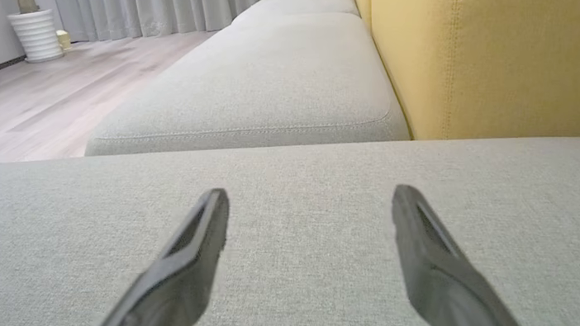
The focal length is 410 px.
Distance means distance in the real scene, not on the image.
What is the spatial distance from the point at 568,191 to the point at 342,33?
92.3 cm

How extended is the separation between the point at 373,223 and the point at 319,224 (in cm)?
4.2

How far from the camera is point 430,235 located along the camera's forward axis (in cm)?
8.9

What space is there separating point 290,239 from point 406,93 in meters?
0.491

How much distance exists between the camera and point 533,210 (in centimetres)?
31.5

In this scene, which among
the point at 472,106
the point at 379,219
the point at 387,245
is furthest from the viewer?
the point at 472,106

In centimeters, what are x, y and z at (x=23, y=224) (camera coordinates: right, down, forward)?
(-24.1, 5.6, 37.1)

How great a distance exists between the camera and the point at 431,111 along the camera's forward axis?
1.988 ft

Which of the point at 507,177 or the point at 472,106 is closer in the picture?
the point at 507,177

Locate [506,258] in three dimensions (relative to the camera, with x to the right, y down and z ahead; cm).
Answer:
(14.8, 6.5, 27.0)

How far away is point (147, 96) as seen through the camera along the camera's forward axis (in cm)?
78.4

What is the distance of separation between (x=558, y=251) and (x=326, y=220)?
0.544ft

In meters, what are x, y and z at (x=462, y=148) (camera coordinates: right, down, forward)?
(0.190, -0.016, 0.441)

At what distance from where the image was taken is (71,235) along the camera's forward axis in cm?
34.5

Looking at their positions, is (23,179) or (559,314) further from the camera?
(23,179)

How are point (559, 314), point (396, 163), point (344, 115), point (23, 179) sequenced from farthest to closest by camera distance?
point (344, 115) > point (23, 179) > point (396, 163) > point (559, 314)

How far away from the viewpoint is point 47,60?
3294 mm

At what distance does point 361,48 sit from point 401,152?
2.080 ft

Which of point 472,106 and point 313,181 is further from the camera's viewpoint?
point 472,106

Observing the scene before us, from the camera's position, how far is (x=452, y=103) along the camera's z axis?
56.6 cm

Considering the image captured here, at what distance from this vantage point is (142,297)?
2.91 inches

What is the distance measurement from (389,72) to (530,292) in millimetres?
746

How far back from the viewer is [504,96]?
532mm
